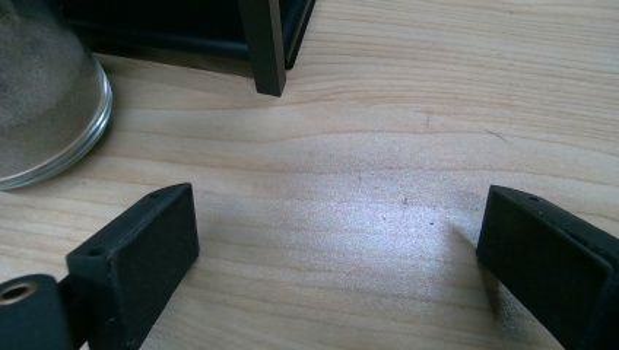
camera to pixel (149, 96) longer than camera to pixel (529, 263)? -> yes
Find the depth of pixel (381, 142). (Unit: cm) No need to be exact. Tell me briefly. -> About 10 centimetres from the camera.
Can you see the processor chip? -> no
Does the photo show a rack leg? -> yes
